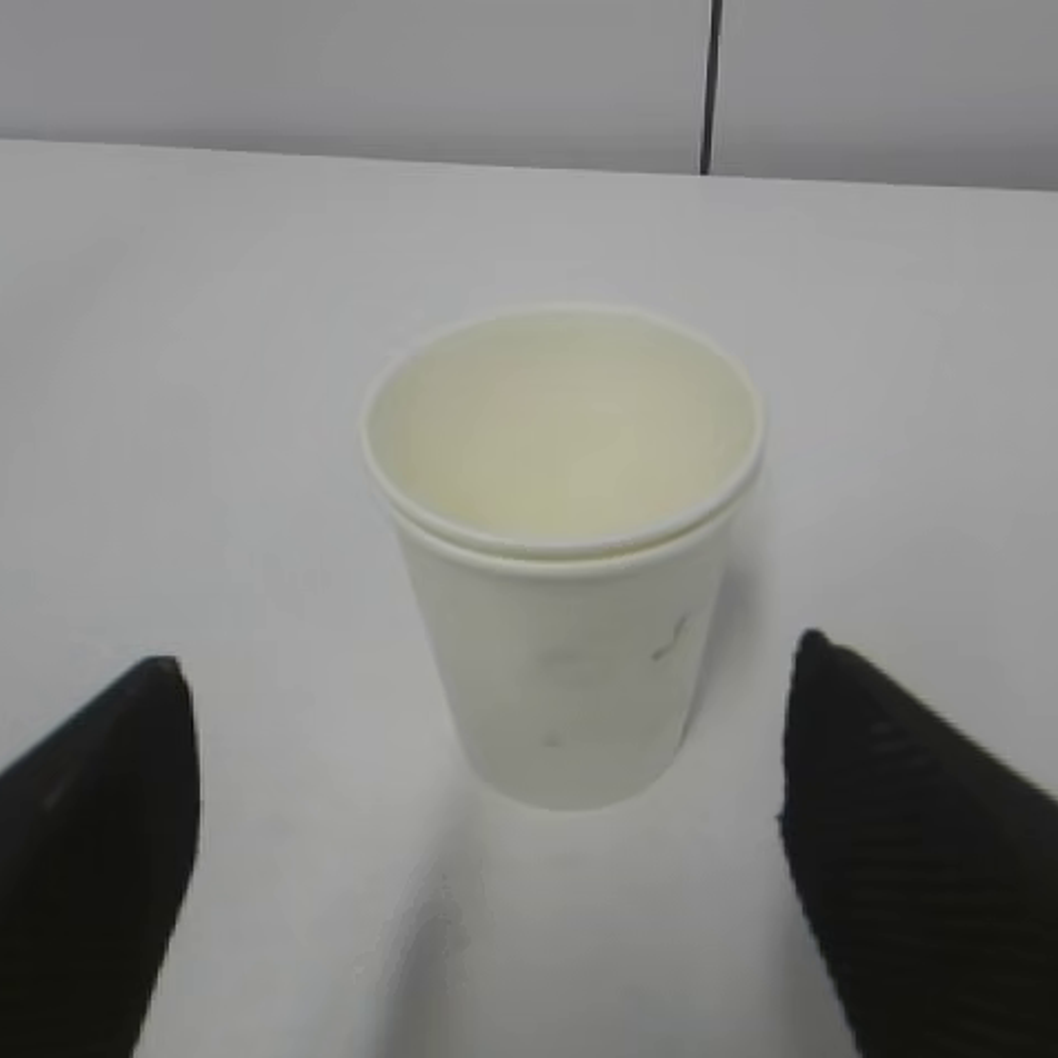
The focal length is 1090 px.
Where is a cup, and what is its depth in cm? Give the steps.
Location: (563, 454)
Edges: (523, 310), (672, 759)
Size in pixels = sqrt((672 - 523)**2 + (759 - 310)**2) = 473 px
Actual size ~ 10.2 cm
Distance = focal length * actual size / size in pixels = 1090 * 10.2 / 473 = 23.5 cm
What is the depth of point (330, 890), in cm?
22.6
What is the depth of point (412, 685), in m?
0.265
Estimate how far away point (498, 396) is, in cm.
22.6
